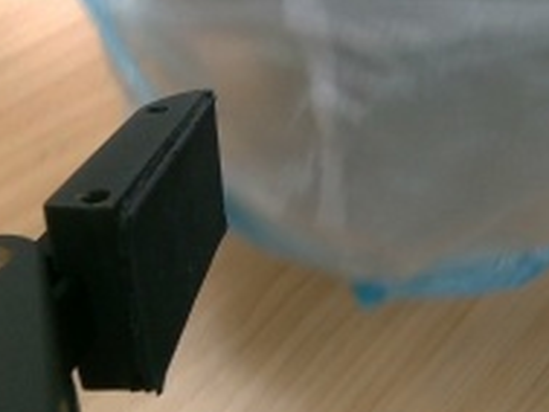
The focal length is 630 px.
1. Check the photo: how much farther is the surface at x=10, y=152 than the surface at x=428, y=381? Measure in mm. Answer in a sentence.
The difference in camera distance, the surface at x=10, y=152 minus the surface at x=428, y=381, is 74 millimeters.
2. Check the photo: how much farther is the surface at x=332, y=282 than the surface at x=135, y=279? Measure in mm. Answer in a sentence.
The difference in camera distance, the surface at x=332, y=282 minus the surface at x=135, y=279, is 216 millimeters.
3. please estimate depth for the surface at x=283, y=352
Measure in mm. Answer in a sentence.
In this image, the depth of the surface at x=283, y=352 is roughly 283 millimeters.
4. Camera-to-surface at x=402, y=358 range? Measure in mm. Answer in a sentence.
In this image, the depth of the surface at x=402, y=358 is roughly 278 millimeters.
